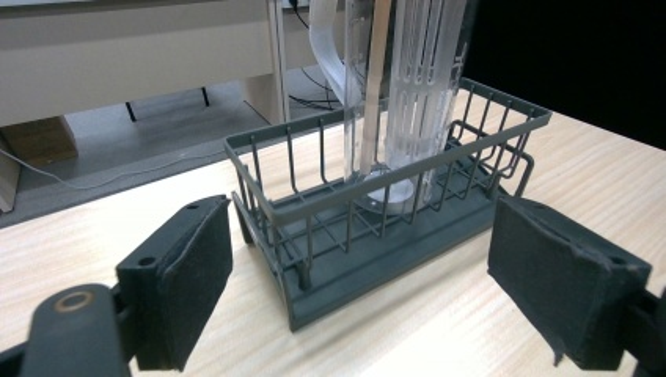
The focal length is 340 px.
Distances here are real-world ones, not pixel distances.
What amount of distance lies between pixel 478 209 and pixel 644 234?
0.151 m

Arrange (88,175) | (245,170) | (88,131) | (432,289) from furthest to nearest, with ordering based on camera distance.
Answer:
(88,131)
(88,175)
(432,289)
(245,170)

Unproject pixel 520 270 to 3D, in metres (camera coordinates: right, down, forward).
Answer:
(0.048, 0.021, 0.087)

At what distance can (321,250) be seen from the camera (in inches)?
10.08

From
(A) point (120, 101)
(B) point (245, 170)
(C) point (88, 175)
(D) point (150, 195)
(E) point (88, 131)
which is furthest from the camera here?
(E) point (88, 131)

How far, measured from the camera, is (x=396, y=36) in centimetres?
17.8

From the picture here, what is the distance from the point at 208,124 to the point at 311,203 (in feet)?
6.027

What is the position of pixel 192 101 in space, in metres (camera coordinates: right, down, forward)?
(-0.867, -0.539, 2.092)

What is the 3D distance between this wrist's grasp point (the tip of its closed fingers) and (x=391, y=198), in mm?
138

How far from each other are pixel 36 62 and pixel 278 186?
132.2cm

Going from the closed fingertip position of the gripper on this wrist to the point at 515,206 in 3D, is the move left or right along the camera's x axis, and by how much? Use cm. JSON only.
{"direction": "right", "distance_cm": 3.9}

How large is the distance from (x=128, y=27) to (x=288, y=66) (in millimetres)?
678

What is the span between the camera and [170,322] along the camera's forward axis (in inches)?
2.64

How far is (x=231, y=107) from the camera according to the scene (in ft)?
6.665

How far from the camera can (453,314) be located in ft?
0.783

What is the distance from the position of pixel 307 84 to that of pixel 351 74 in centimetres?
207.7

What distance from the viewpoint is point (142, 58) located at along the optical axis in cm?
129.0

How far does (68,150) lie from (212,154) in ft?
2.201

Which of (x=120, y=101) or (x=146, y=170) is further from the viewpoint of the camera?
(x=146, y=170)

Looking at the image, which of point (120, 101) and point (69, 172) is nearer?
point (120, 101)

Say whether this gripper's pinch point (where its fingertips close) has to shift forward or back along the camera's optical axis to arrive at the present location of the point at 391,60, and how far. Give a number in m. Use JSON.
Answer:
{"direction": "forward", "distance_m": 0.071}

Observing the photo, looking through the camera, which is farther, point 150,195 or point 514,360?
point 150,195

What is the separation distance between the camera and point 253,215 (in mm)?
244

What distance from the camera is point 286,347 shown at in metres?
0.220

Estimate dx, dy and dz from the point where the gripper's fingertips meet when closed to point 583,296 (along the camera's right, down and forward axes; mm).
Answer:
(40, 14, -46)

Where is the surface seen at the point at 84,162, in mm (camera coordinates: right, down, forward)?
(-1146, -121, 1556)

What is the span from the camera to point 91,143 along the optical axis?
5.550 feet
